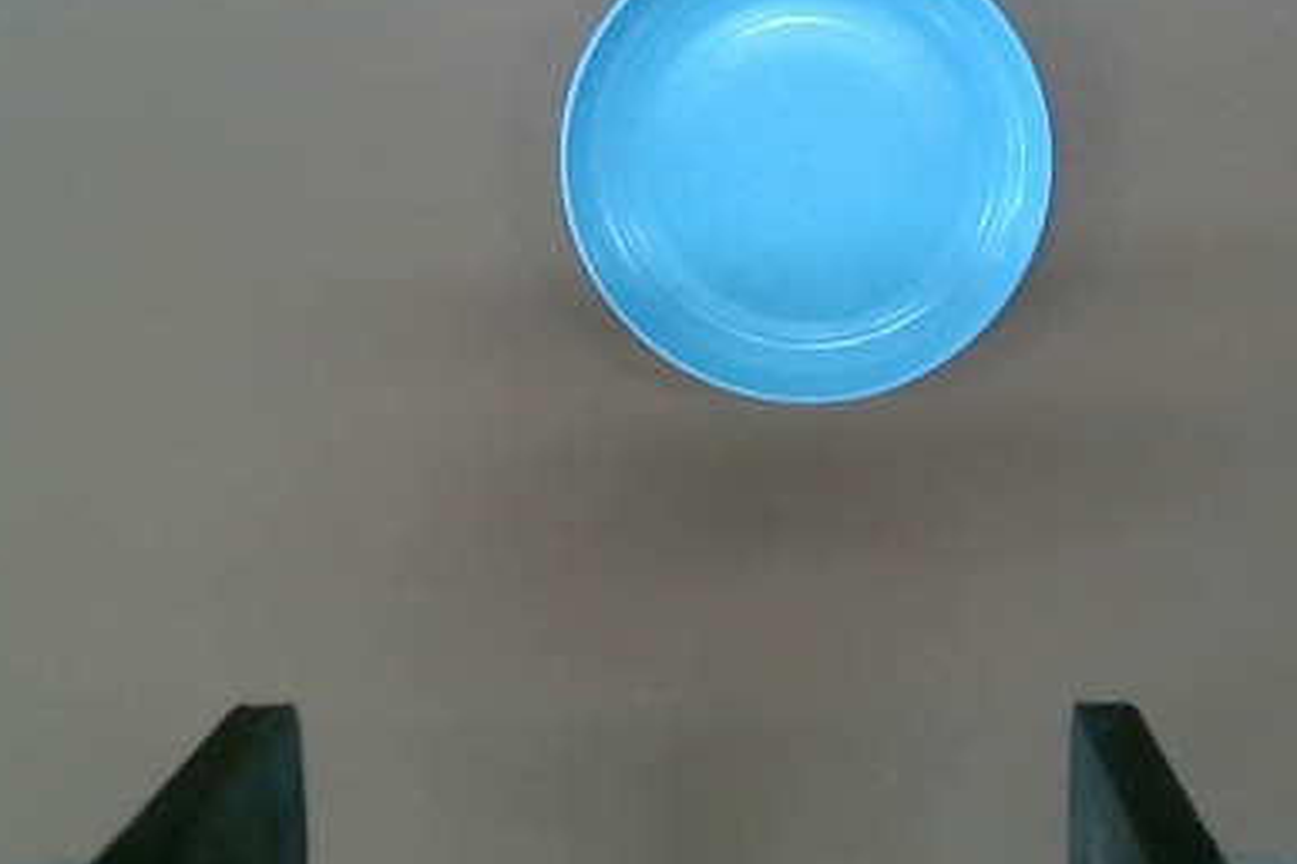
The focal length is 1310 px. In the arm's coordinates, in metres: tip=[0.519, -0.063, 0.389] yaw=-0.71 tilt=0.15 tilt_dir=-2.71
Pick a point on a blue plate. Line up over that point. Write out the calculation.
Blue plate: at (811, 159)
Going straight down, the gripper lands at: (808, 178)
Error right in the picture ≈ 0.001 m
Error up in the picture ≈ 0.008 m
Picture right, in the arm's axes = (cos(yaw), sin(yaw)) = (cos(-0.71), sin(-0.71)) = (0.758, -0.652)
Picture up, in the arm's axes = (-sin(yaw), cos(yaw)) = (0.652, 0.758)
Move = error right · picture right + error up · picture up = 0.001 · (0.758, -0.652) + 0.008 · (0.652, 0.758) = (0.006, 0.005) m
New position = tip + move = (0.519, -0.063) + (0.006, 0.005) = (0.525, -0.058) m
Distance to move = √(0.006² + 0.005²) = 0.008 m
Lined up to begin with (within 0.02 m)? 0.008 < 0.02, so yes
